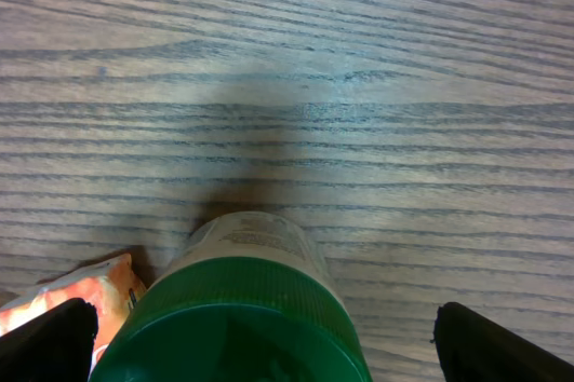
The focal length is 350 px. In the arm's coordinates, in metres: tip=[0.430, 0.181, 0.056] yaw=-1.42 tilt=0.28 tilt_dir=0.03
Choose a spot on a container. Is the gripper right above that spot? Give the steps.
Container: pixel (238, 322)
Going straight down, the gripper lands at: (271, 319)
Offset right in the image ≈ -0.007 m
Offset up in the image ≈ 0.012 m
Image right, in the arm's axes = (cos(yaw), sin(yaw)) = (cos(-1.42), sin(-1.42)) = (0.150, -0.989)
Image up, in the arm's axes = (-sin(yaw), cos(yaw)) = (0.989, 0.150)
Move = offset right × image right + offset up × image up = -0.007 × (0.150, -0.989) + 0.012 × (0.989, 0.150) = (0.011, 0.009) m
Target = tip + move = (0.430, 0.181) + (0.011, 0.009) = (0.441, 0.190) m
Length of the move = √(0.011² + 0.009²) = 0.014 m
Lined up (within 0.02 m)? 0.014 < 0.02, so yes
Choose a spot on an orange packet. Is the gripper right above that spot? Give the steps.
Orange packet: pixel (104, 283)
Going straight down, the gripper lands at: (271, 319)
Offset right in the image ≈ -0.061 m
Offset up in the image ≈ -0.005 m, after correcting for the viewing angle (in raw pixels, the point is above the landing spot)
Image right, in the arm's axes = (cos(yaw), sin(yaw)) = (cos(-1.42), sin(-1.42)) = (0.150, -0.989)
Image up, in the arm's axes = (-sin(yaw), cos(yaw)) = (0.989, 0.150)
Move = offset right × image right + offset up × image up = -0.061 × (0.150, -0.989) + (-0.005) × (0.989, 0.150) = (-0.014, 0.060) m
Target = tip + move = (0.430, 0.181) + (-0.014, 0.060) = (0.416, 0.241) m
Length of the move = √((-0.014)² + 0.060²) = 0.062 m
Lined up (within 0.02 m)? 0.062 ≥ 0.02, so no
